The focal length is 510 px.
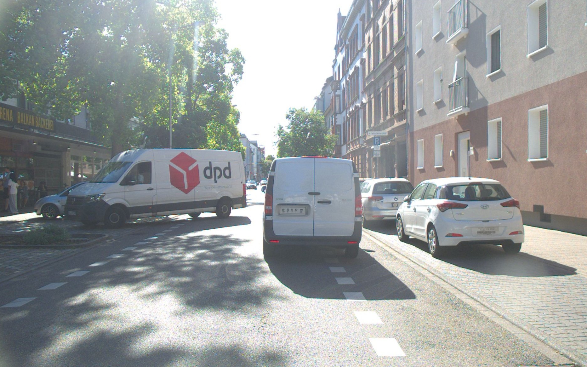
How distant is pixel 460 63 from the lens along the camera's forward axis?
66.8ft

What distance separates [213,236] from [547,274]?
8354mm

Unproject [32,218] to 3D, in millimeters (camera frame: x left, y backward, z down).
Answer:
(10446, -20524, 1324)

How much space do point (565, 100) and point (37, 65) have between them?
44.7 ft

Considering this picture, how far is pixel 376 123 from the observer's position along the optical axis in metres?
38.0

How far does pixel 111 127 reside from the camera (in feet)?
73.9

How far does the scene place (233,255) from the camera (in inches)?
399

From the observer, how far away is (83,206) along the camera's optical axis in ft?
53.2

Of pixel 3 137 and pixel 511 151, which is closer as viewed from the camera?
pixel 511 151

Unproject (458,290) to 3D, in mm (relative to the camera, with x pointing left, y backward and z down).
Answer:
(-2355, -7223, 1450)

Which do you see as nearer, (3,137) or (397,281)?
(397,281)

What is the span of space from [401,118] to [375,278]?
74.1 feet

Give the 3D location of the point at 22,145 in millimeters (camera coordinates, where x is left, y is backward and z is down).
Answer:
(14739, -27874, -1996)

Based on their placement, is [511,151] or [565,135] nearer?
[565,135]

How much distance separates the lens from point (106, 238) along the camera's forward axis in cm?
1344

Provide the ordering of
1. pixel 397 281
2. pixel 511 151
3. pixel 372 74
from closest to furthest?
pixel 397 281, pixel 511 151, pixel 372 74

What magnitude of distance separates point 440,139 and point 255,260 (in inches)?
626

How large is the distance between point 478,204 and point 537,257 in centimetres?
142

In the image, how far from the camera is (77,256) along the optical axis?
11.0m

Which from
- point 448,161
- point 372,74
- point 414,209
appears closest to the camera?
point 414,209

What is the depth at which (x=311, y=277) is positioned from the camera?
7.90 m

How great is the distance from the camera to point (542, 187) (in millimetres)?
13963

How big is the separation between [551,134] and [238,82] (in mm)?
40288
